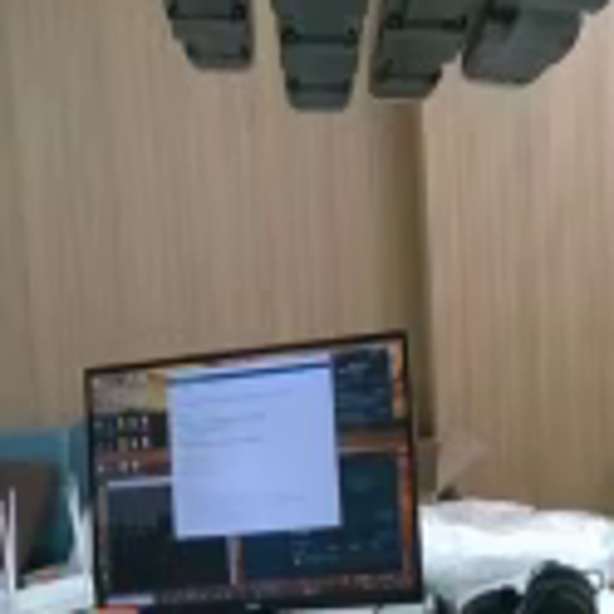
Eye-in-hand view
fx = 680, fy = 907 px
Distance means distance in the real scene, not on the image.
d(the point at (194, 238), the point at (331, 169)) ... 59cm
d(the point at (61, 454), the point at (51, 238)) ... 67cm
d(the point at (71, 154), the point at (139, 184)) ... 30cm
camera-to-point at (194, 238) distance ... 272cm
camera-to-point at (61, 454) distance ... 252cm
depth to the point at (71, 154) ... 271cm
